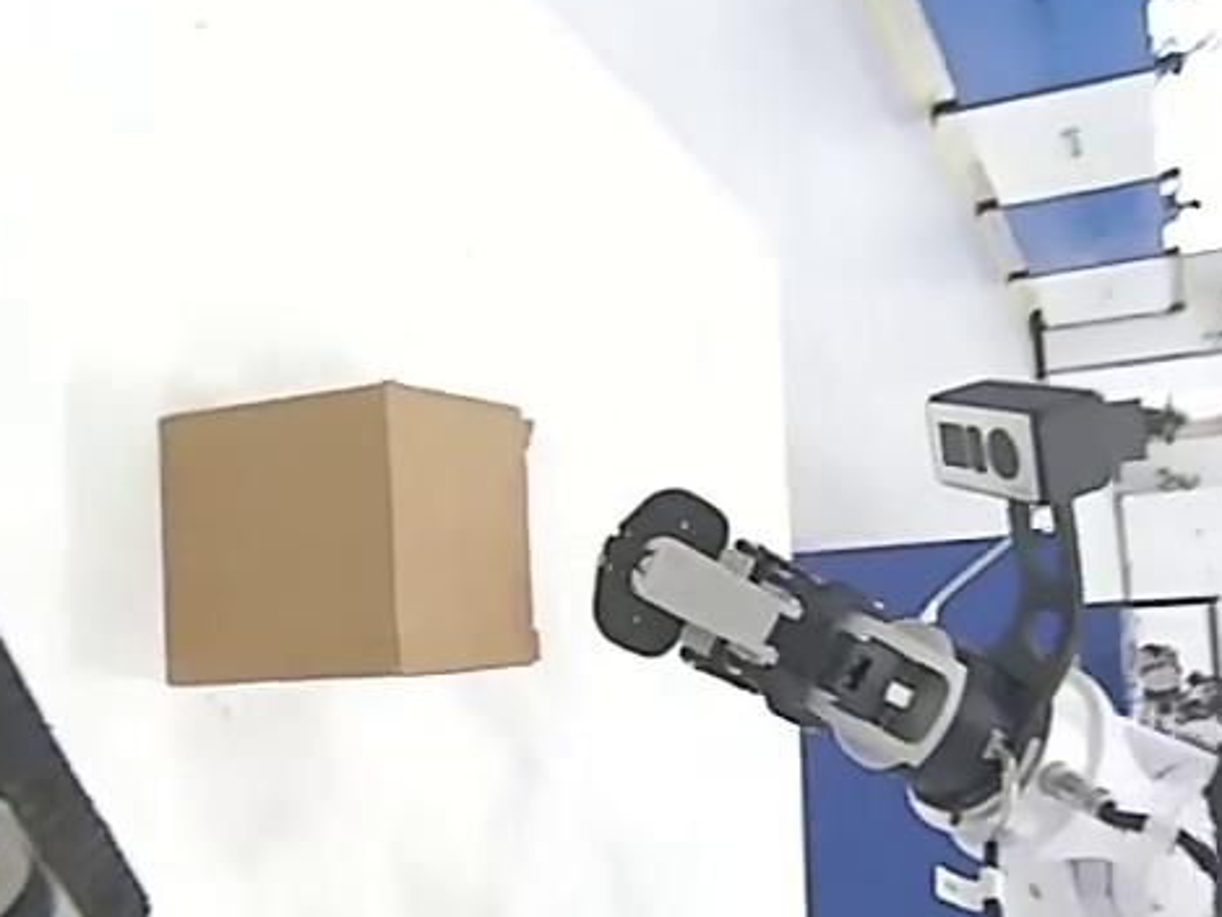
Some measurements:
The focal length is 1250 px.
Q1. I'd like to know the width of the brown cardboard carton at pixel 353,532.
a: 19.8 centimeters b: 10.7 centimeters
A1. b

